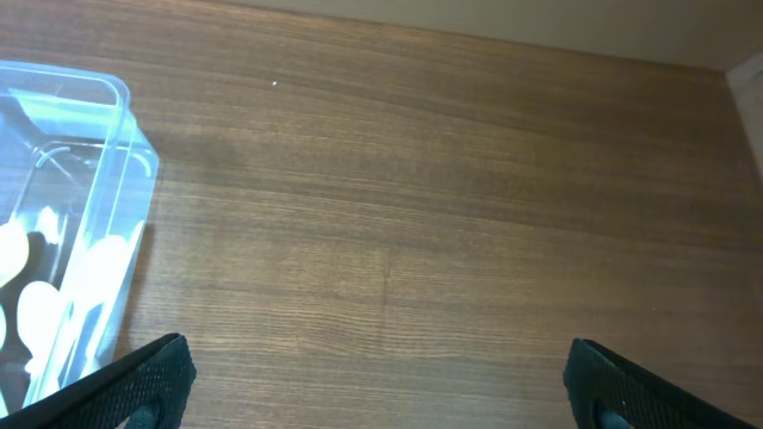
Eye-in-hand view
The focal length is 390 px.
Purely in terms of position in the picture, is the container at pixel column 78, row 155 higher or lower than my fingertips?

Higher.

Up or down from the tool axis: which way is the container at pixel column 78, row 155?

Down.

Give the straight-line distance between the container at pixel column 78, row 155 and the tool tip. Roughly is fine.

40 cm.

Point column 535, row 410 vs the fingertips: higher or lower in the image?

Lower.

